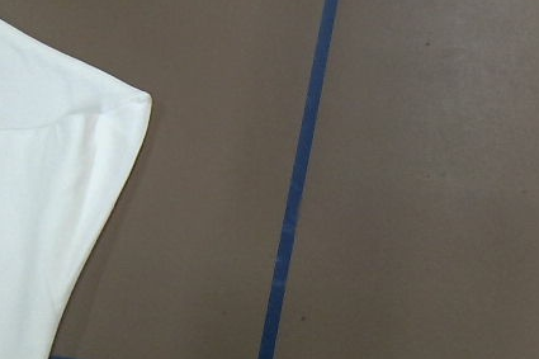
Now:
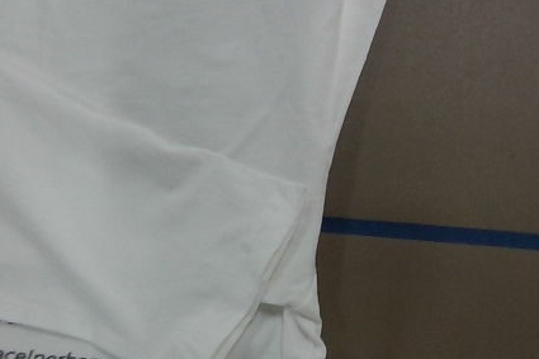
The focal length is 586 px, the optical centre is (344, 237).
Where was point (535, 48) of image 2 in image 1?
[258, 216]
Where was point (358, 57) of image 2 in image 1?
[101, 216]
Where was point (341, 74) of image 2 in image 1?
[84, 230]
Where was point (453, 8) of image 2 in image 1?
[191, 175]
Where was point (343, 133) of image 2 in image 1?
[80, 282]
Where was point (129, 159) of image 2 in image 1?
out of view
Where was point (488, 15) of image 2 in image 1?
[221, 184]
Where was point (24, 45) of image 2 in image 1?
out of view
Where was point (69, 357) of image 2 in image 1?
out of view
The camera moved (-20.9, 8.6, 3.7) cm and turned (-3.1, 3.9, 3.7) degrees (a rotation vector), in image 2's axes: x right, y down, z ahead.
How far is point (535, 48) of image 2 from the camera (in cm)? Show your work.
Match in image 1: (258, 216)
Lens distortion: small
Without the rotation = (258, 216) rotated by (3.1, -3.9, -3.7) degrees = (214, 191)
Shift in x = 214 - 535 = -321 px
Pixels from centre = 214 - 344 = -130 px
Depth = (focal length * move right - pixels from centre * move ahead) / shift = (586 * (-20.9) - (-130) * 3.7) / (-321) = (-12247.4 - (-481)) / (-321) = -11766.4 / (-321) = 36.7 cm
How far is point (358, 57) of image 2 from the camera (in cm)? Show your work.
Match in image 1: (101, 216)
Lens distortion: small
Without the rotation = (101, 216) rotated by (3.1, -3.9, -3.7) degrees = (50, 201)
Shift in x = 50 - 358 = -308 px
Pixels from centre = 50 - 344 = -294 px
Depth = (focal length * move right - pixels from centre * move ahead) / shift = (586 * (-20.9) - (-294) * 3.7) / (-308) = (-12247.4 - (-1087.8)) / (-308) = -11159.6 / (-308) = 36.2 cm
